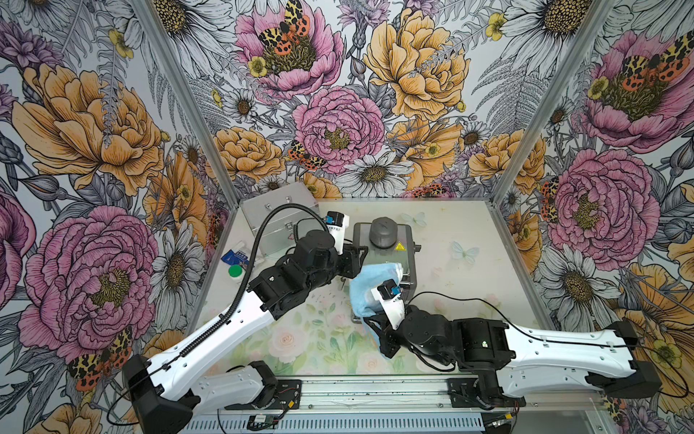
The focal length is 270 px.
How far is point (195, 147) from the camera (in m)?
0.981
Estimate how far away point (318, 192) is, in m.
1.259
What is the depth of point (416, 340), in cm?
44.3
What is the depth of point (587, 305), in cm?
79.6
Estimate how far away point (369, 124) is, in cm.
99.8
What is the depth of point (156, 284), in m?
0.784
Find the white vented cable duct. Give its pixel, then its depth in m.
(226, 424), 0.715 m
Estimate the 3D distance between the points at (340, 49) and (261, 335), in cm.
90.6
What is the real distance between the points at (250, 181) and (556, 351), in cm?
116.1
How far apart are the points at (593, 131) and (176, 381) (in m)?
1.109
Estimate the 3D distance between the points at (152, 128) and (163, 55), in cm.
22.3
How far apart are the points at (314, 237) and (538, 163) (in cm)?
92.1
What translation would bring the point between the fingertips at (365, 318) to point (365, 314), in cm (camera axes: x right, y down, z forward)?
0.0, -1.9, -3.3
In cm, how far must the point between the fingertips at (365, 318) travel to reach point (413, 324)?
19.7
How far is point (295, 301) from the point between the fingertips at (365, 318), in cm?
21.0
